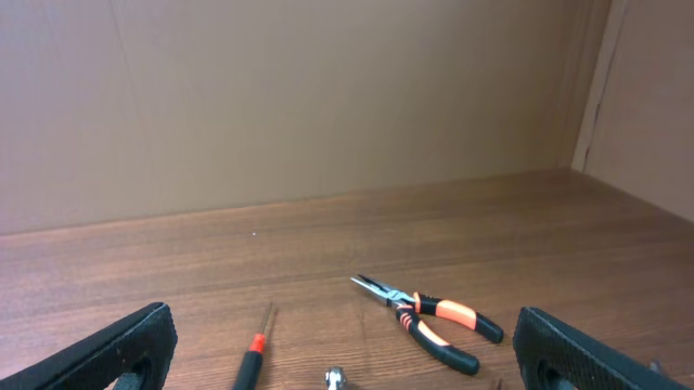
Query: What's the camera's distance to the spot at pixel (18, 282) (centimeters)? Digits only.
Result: 45.9
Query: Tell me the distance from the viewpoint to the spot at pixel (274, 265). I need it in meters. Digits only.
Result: 0.456
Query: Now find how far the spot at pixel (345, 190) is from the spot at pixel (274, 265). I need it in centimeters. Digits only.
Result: 23.4
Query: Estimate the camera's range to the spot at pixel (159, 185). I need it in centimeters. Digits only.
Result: 59.3
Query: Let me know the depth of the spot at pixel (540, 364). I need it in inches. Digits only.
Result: 3.3
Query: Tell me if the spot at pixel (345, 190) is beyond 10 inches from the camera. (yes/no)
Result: Yes
